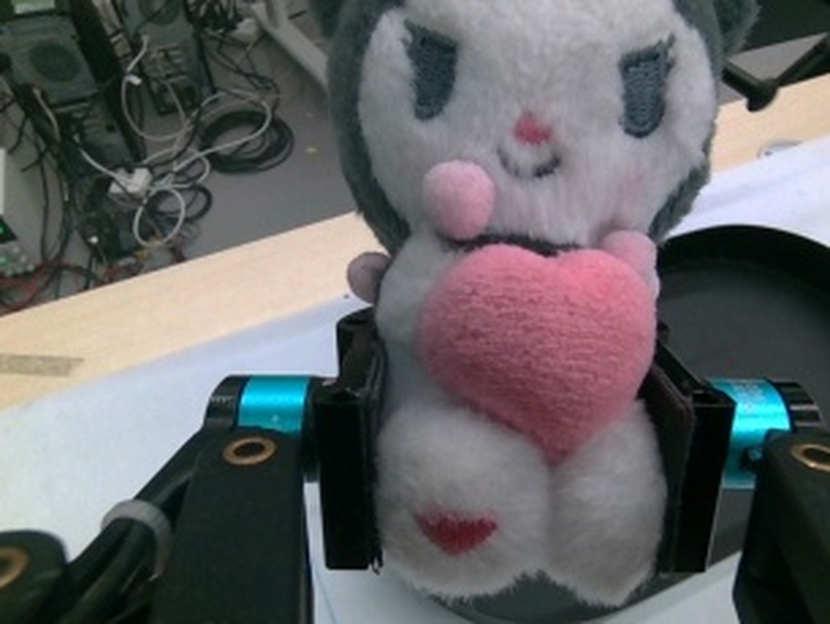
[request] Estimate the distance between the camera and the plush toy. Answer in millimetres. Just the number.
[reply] 59
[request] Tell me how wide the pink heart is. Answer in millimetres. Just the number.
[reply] 23
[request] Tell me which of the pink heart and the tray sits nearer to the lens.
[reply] pink heart
